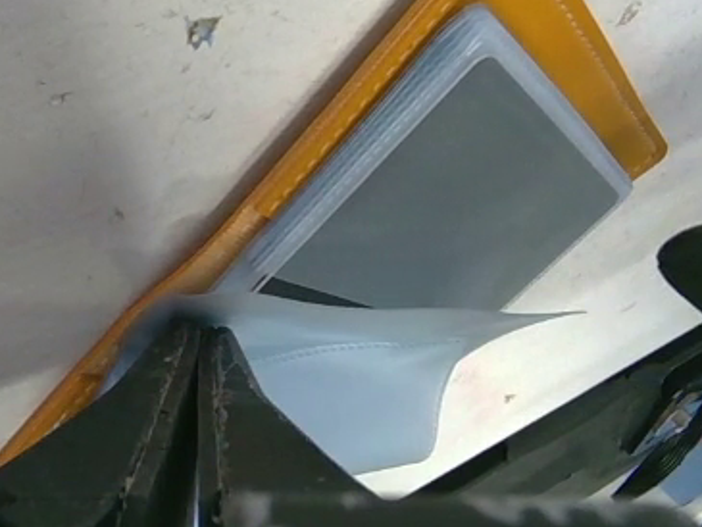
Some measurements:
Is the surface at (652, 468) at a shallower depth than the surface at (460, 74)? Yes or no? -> no
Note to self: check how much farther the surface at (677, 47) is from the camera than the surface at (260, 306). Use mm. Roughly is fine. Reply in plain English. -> Relative to the camera, the surface at (677, 47) is deeper than the surface at (260, 306) by 32mm.
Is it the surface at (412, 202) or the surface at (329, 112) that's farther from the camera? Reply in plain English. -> Of the surface at (412, 202) and the surface at (329, 112), the more remote from the camera is the surface at (412, 202).
